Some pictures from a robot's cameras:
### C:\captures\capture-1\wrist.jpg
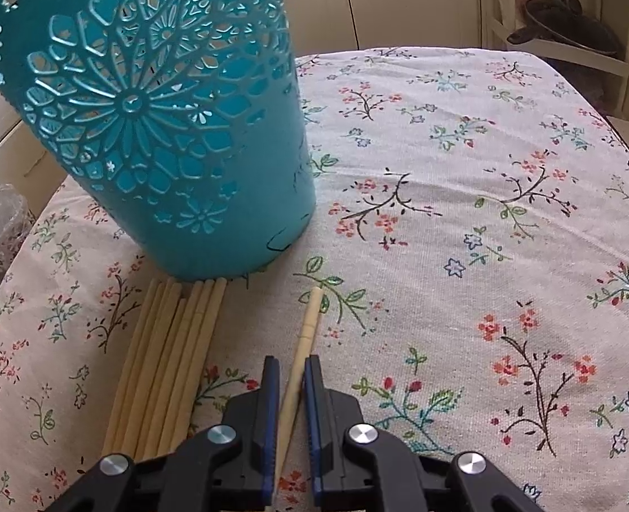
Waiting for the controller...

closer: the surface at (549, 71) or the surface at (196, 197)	The surface at (196, 197)
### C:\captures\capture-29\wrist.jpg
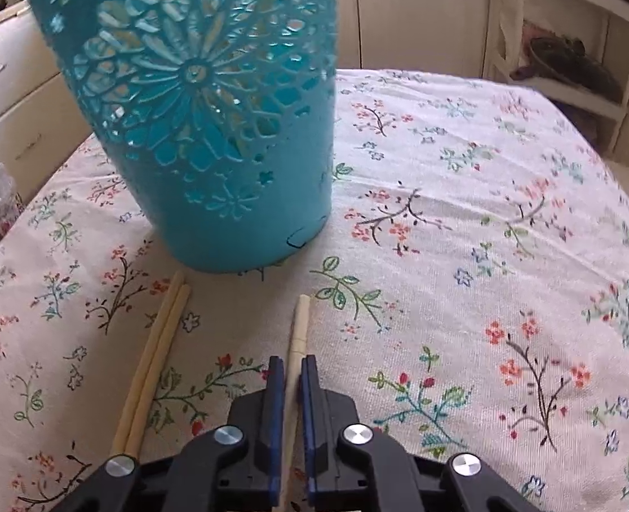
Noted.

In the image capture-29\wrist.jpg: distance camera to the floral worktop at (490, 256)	158 mm
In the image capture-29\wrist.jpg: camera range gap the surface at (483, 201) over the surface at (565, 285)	45 mm
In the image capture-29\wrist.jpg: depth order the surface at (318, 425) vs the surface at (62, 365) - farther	The surface at (62, 365)
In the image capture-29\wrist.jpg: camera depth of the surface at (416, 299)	145 mm
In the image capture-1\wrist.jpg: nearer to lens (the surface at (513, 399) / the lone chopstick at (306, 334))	The surface at (513, 399)
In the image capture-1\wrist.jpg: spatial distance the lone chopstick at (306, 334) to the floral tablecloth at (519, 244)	106 mm
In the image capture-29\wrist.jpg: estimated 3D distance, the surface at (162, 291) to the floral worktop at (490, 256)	164 mm
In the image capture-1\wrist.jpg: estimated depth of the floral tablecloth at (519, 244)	142 mm
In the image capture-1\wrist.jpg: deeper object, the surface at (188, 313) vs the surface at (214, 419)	The surface at (188, 313)
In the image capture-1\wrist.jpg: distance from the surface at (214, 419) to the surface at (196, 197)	85 mm
